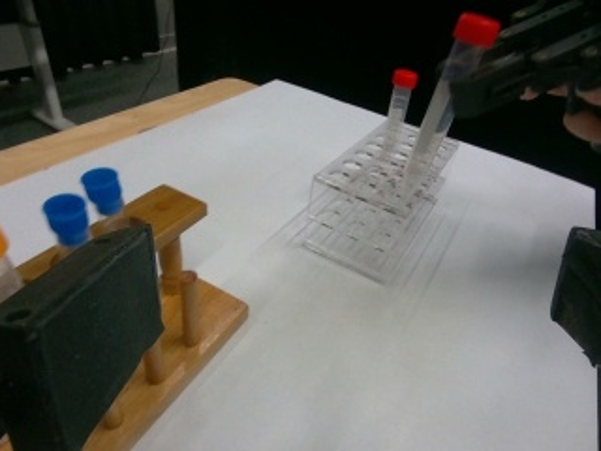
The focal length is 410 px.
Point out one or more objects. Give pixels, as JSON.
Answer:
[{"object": "clear plastic rack", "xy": [380, 202]}]

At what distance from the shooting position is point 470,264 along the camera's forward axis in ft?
1.19

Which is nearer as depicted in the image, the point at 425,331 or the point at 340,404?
the point at 340,404

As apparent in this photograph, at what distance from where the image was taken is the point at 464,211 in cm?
43.2

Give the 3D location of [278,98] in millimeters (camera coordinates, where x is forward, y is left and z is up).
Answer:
(625, 32, 194)

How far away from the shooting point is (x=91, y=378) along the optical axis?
67mm

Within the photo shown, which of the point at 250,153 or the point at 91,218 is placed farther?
the point at 250,153

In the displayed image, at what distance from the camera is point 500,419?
0.808ft

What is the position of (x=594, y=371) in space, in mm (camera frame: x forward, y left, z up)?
(282, -212, -105)

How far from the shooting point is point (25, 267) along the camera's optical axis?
192 mm

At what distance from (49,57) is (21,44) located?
56.0 cm

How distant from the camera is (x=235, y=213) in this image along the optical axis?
386 millimetres

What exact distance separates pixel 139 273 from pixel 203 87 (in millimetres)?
654

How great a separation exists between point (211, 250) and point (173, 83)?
2145mm

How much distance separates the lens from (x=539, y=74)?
21.0 cm

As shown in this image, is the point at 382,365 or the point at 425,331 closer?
the point at 382,365

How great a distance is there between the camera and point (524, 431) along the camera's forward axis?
0.24 m
